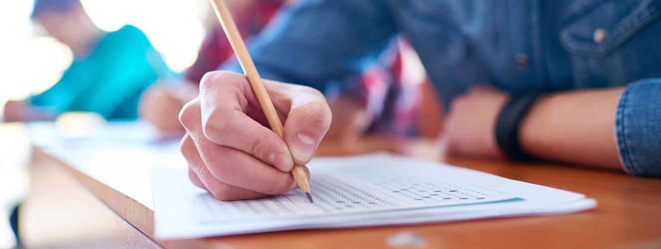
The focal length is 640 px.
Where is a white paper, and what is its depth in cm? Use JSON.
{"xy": [354, 200], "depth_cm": 39.6}
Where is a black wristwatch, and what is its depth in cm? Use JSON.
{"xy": [513, 124], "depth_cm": 60.7}
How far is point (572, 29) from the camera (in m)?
0.63
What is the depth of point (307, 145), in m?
0.40
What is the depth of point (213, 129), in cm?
39.2
